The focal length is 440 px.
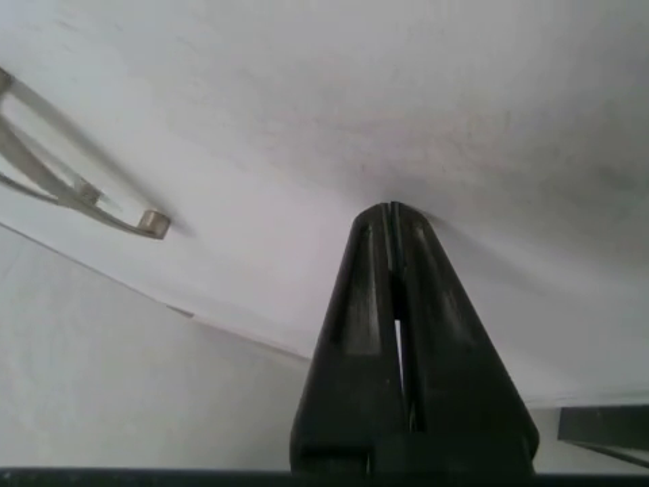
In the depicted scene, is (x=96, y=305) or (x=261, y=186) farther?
(x=96, y=305)

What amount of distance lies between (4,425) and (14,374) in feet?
0.32

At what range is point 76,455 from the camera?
887mm

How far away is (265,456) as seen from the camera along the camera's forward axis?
2.686 ft

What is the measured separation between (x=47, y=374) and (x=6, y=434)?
0.14 metres

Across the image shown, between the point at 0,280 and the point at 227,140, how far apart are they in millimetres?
1122

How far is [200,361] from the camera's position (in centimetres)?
88.2

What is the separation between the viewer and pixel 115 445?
87.8 centimetres

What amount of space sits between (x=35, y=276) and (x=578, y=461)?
3.840ft

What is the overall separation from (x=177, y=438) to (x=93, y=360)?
23.9cm

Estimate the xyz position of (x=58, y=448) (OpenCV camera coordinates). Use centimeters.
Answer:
(-51.6, 40.0, 89.6)

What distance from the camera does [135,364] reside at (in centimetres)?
90.4

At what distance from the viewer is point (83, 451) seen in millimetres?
887

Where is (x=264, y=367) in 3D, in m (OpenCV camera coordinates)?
(-0.116, 0.239, 0.864)

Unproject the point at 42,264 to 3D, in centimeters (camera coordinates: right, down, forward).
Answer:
(-62.7, 4.7, 102.8)

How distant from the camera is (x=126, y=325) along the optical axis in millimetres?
937

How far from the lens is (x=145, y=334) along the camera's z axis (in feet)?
3.02

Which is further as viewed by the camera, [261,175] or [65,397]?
[65,397]

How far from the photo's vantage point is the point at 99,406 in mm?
903

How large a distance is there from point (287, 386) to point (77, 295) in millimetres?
507
